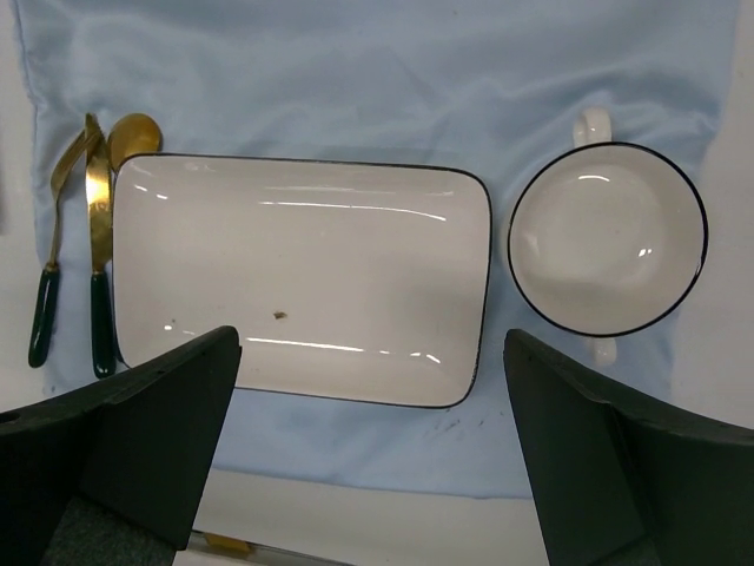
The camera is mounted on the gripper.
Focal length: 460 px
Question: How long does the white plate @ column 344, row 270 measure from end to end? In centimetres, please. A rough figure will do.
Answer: 25cm

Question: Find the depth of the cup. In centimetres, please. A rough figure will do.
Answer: 29cm

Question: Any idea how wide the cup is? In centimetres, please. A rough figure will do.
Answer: 10cm

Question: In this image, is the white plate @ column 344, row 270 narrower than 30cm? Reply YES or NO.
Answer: YES

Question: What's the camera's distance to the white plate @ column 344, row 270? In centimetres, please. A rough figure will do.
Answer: 31cm

